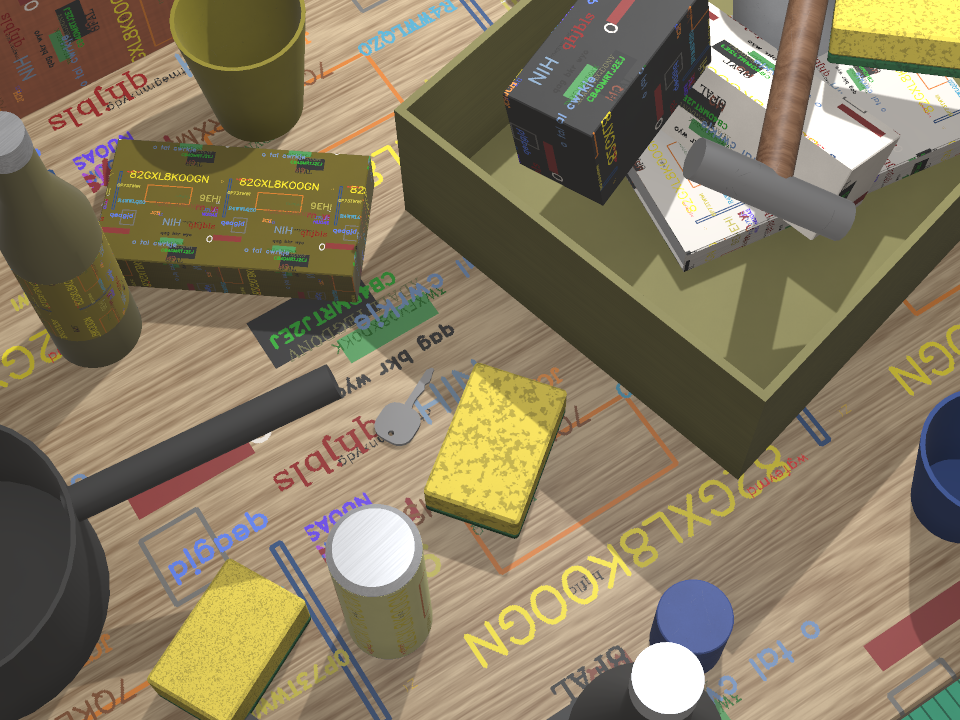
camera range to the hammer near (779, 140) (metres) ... 0.960
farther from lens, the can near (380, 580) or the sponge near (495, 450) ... sponge
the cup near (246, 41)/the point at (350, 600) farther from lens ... cup near (246, 41)
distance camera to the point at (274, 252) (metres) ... 1.035
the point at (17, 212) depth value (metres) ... 0.889
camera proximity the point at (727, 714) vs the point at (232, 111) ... point at (727, 714)
